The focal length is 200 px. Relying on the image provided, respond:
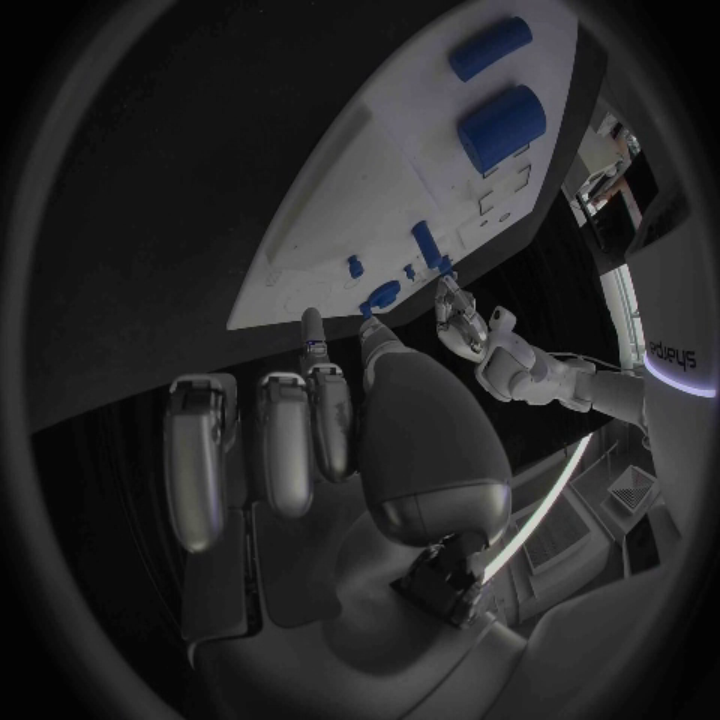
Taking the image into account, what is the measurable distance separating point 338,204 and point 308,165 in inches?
1.10

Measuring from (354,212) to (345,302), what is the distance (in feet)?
0.619

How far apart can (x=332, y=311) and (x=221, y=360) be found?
7.51 inches

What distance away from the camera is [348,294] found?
0.292 meters

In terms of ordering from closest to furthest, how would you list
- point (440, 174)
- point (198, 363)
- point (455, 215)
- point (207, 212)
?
point (207, 212) < point (440, 174) < point (455, 215) < point (198, 363)

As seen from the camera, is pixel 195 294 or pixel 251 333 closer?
pixel 195 294

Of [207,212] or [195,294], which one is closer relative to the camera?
[207,212]

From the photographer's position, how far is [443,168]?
13.2 centimetres

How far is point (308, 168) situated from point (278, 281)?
100 mm

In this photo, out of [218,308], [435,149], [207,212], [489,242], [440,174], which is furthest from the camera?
[489,242]

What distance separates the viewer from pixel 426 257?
174 mm

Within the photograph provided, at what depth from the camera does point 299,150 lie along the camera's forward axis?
9.0 cm

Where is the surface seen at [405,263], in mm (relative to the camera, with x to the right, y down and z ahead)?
(76, -116, 282)

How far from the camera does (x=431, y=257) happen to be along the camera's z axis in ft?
0.561

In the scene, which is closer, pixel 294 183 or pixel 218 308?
pixel 294 183

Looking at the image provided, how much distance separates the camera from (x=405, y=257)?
0.859ft

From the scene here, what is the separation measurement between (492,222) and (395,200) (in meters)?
0.229

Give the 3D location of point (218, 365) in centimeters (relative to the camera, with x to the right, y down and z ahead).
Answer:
(-22.3, 0.7, 28.3)

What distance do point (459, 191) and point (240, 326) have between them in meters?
0.273

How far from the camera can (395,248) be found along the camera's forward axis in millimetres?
198

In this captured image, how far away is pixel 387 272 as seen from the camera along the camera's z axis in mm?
283

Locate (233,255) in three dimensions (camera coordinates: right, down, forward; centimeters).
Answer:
(-9.5, -6.5, 13.2)

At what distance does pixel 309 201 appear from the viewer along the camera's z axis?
4.07 inches
